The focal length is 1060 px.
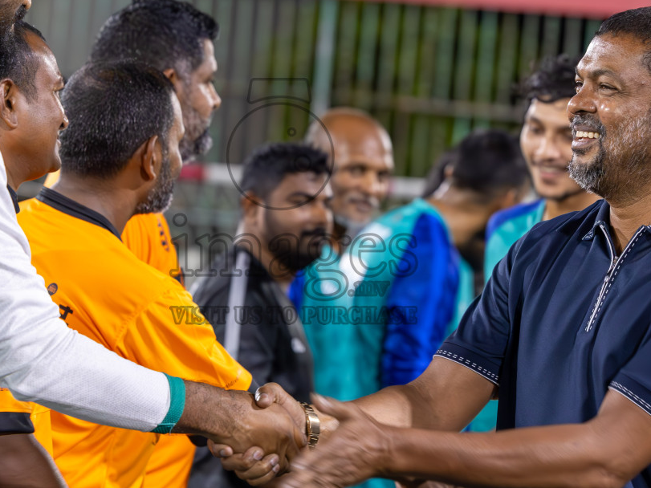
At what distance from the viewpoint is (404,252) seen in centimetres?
454

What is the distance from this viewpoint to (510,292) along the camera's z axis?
8.91ft

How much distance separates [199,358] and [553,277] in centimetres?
96

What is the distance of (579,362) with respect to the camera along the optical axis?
245 centimetres

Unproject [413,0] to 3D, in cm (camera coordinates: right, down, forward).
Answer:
(71, -197, 854)

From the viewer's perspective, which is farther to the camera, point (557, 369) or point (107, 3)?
point (107, 3)

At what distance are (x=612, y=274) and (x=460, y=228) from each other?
284 cm

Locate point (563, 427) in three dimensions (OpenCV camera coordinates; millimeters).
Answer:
(498, 383, 2256)

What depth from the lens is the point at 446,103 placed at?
9884 mm

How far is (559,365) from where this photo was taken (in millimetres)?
2497

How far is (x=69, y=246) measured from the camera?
2833mm

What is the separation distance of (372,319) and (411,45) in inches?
226

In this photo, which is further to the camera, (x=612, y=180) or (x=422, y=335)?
(x=422, y=335)

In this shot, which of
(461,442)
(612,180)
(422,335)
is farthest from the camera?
(422,335)

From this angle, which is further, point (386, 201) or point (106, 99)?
point (386, 201)

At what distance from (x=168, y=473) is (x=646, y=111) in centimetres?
201

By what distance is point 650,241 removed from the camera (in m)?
2.50

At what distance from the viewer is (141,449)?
3.00 meters

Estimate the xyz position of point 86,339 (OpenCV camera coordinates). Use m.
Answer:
(-0.55, 0.22, 2.42)

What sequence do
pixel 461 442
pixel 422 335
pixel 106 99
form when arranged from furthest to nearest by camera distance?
pixel 422 335 → pixel 106 99 → pixel 461 442

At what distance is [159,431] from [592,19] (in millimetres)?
8348

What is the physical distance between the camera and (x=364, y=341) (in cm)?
463

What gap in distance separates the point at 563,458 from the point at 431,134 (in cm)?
789
